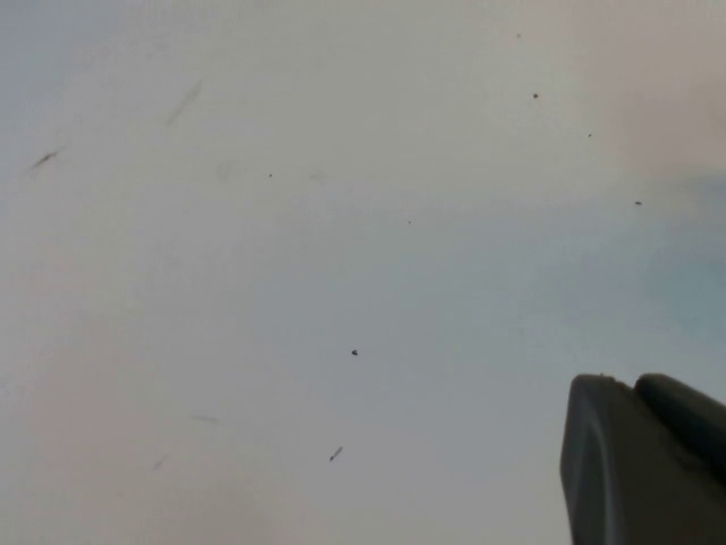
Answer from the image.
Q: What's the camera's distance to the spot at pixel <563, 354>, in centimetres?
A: The spot at pixel <563, 354> sits about 27.1 cm away.
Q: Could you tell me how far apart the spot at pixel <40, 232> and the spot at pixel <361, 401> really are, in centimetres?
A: Roughly 20.5 cm in a straight line.
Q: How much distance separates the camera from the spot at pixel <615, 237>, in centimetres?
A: The camera is 30.6 cm from the spot at pixel <615, 237>.
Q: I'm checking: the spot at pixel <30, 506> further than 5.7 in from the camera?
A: yes
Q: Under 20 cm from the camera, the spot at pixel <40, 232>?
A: no
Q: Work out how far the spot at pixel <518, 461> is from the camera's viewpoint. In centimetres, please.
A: About 24.5 cm from the camera.
